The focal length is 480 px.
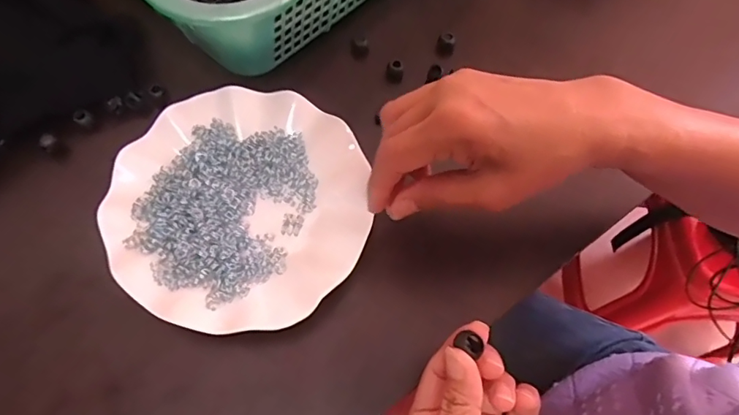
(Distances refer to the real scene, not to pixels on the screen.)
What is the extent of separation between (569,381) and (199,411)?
0.282 meters

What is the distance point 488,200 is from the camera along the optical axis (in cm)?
25.9

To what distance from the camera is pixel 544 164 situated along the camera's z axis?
24.4cm

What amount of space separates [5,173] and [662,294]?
83.9 centimetres

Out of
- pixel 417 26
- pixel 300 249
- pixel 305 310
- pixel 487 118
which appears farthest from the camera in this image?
pixel 417 26

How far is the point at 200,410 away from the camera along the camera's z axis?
0.301m

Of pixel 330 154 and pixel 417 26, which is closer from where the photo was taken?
pixel 330 154

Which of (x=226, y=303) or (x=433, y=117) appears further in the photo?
(x=226, y=303)

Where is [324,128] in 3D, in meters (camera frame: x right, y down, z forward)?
(-0.035, -0.061, 0.369)

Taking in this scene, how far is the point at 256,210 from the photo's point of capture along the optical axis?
1.169ft

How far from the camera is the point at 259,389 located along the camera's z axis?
31.9 cm

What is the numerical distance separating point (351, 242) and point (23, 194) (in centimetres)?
25.2

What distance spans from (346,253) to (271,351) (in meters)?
0.086

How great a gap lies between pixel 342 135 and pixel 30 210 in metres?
0.238

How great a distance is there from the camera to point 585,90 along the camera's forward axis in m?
0.258

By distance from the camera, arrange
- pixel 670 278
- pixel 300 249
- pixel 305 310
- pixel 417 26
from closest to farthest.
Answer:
pixel 305 310 → pixel 300 249 → pixel 417 26 → pixel 670 278

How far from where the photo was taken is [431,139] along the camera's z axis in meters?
0.242

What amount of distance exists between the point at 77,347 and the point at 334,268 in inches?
6.81

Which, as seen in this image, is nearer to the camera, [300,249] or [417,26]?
[300,249]

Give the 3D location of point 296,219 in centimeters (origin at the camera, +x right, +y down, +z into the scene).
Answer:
(-5.3, 0.9, 34.9)

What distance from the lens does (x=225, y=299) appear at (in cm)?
31.5

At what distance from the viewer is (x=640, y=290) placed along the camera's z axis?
0.763 metres

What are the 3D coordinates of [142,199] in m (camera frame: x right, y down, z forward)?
(-0.160, -0.005, 0.337)
